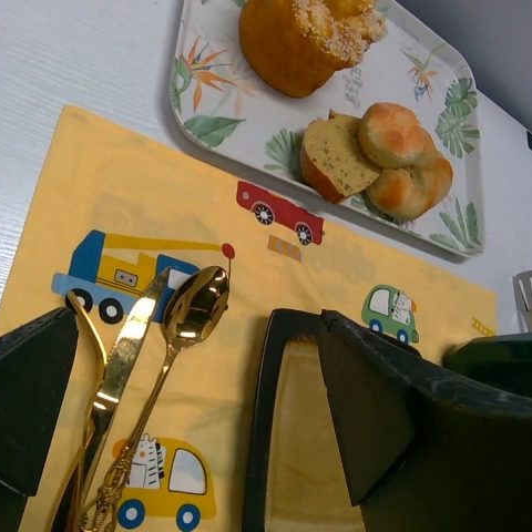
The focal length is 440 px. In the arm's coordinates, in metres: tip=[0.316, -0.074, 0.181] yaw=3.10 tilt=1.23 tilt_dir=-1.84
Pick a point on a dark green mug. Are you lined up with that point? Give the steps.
Dark green mug: at (531, 365)
Spot straight below the gripper: (70, 353)
Error right in the picture ~ 0.389 m
Error up in the picture ~ -0.001 m
Picture right, in the arm's axes = (cos(yaw), sin(yaw)) = (cos(3.10), sin(3.10)) = (-0.999, 0.042)
Picture up, in the arm's axes = (-sin(yaw), cos(yaw)) = (-0.042, -0.999)
Move = error right * picture right + error up * picture up = 0.389 * (-0.999, 0.042) + (-0.001) * (-0.042, -0.999) = (-0.389, 0.017) m
Goal = tip + move = (0.316, -0.074) + (-0.389, 0.017) = (-0.073, -0.057) m
Distance to move = sqrt((-0.389)**2 + 0.017**2) = 0.389 m
Lined up (within 0.02 m)? 0.389 >= 0.02, so no
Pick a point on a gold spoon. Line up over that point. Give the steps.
Gold spoon: at (195, 307)
Spot straight below the gripper: (70, 353)
Error right in the picture ~ 0.078 m
Error up in the picture ~ 0.034 m
Picture right, in the arm's axes = (cos(yaw), sin(yaw)) = (cos(3.10), sin(3.10)) = (-0.999, 0.042)
Picture up, in the arm's axes = (-sin(yaw), cos(yaw)) = (-0.042, -0.999)
Move = error right * picture right + error up * picture up = 0.078 * (-0.999, 0.042) + 0.034 * (-0.042, -0.999) = (-0.079, -0.031) m
Goal = tip + move = (0.316, -0.074) + (-0.079, -0.031) = (0.237, -0.105) m
Distance to move = sqrt((-0.079)**2 + (-0.031)**2) = 0.085 m
Lined up already (within 0.02 m)? 0.085 >= 0.02, so no
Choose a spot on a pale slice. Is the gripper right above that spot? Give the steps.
Pale slice: at (336, 169)
Spot straight below the gripper: (70, 353)
Error right in the picture ~ 0.207 m
Error up in the picture ~ 0.170 m
Picture right, in the arm's axes = (cos(yaw), sin(yaw)) = (cos(3.10), sin(3.10)) = (-0.999, 0.042)
Picture up, in the arm's axes = (-sin(yaw), cos(yaw)) = (-0.042, -0.999)
Move = error right * picture right + error up * picture up = 0.207 * (-0.999, 0.042) + 0.170 * (-0.042, -0.999) = (-0.214, -0.161) m
Goal = tip + move = (0.316, -0.074) + (-0.214, -0.161) = (0.102, -0.235) m
Distance to move = sqrt((-0.214)**2 + (-0.161)**2) = 0.268 m
Lined up (within 0.02 m)? 0.268 >= 0.02, so no
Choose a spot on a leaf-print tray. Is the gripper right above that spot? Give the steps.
Leaf-print tray: at (231, 113)
Spot straight below the gripper: (70, 353)
Error right in the picture ~ 0.118 m
Error up in the picture ~ 0.216 m
Picture right, in the arm's axes = (cos(yaw), sin(yaw)) = (cos(3.10), sin(3.10)) = (-0.999, 0.042)
Picture up, in the arm's axes = (-sin(yaw), cos(yaw)) = (-0.042, -0.999)
Move = error right * picture right + error up * picture up = 0.118 * (-0.999, 0.042) + 0.216 * (-0.042, -0.999) = (-0.127, -0.211) m
Goal = tip + move = (0.316, -0.074) + (-0.127, -0.211) = (0.189, -0.285) m
Distance to move = sqrt((-0.127)**2 + (-0.211)**2) = 0.246 m
Lined up (within 0.02 m)? 0.246 >= 0.02, so no
